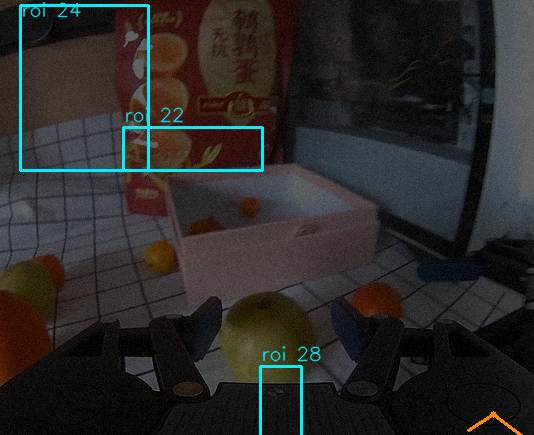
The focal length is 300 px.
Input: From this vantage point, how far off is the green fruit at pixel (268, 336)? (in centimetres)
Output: about 14.7cm
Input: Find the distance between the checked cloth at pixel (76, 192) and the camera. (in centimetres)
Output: about 38.9cm
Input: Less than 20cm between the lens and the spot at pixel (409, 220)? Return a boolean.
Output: false
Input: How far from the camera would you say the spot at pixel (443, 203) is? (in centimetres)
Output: about 27.3cm
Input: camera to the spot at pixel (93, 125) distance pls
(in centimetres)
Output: about 40.9cm
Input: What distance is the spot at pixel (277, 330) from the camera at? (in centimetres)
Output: about 14.8cm
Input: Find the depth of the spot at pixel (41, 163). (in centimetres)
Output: about 38.2cm
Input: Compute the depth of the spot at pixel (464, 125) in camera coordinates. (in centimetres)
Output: about 31.8cm
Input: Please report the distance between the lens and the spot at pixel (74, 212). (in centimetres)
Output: about 38.2cm
